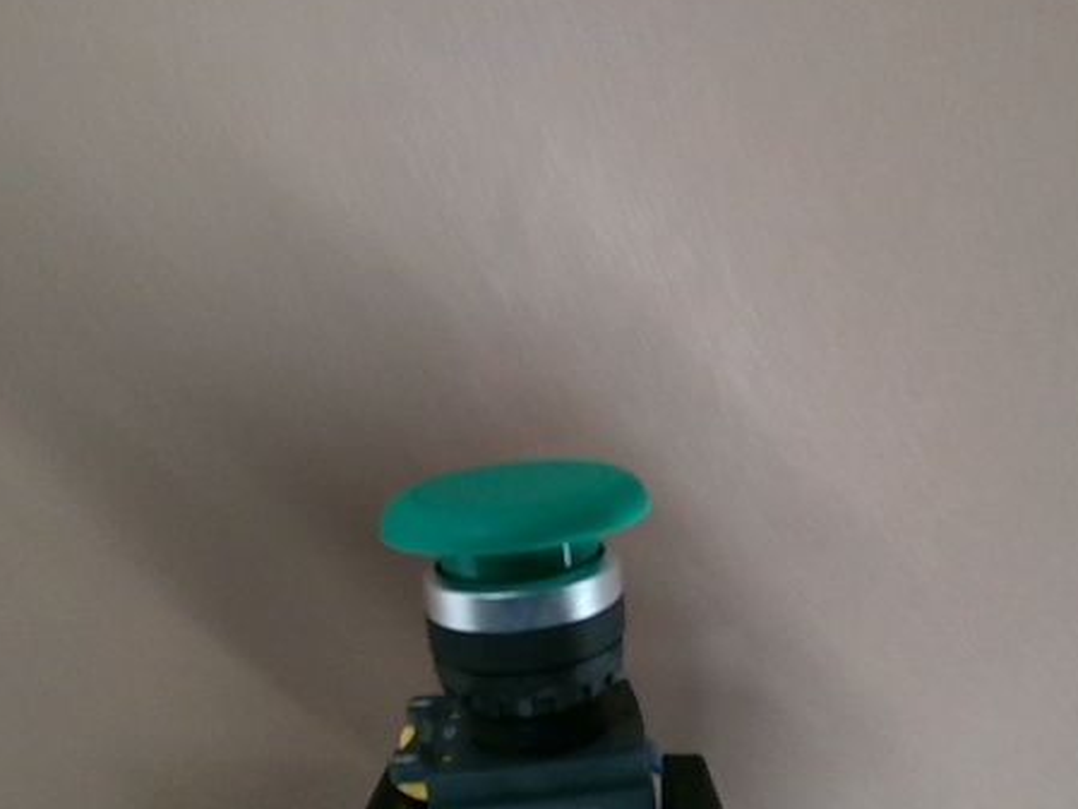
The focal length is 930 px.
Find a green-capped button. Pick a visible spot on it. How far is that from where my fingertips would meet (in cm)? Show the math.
Where the fingertips would meet: pixel (559, 807), depth ≈ 16.4 cm
Green-capped button: pixel (514, 519), depth ≈ 13.2 cm
Forward = object depth - fingertip depth = 13.2 - 16.4 = -3.2 cm
Right of the fingertips ≈ -0.4 cm
Down from the fingertips ≈ -5.3 cm
Distance = √(forward² + right² + down²) = √((-3.2)² + (-0.4)² + (-5.3)²) = 6.2 cm
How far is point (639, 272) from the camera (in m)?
0.174
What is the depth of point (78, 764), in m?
0.176
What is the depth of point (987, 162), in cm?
17.7
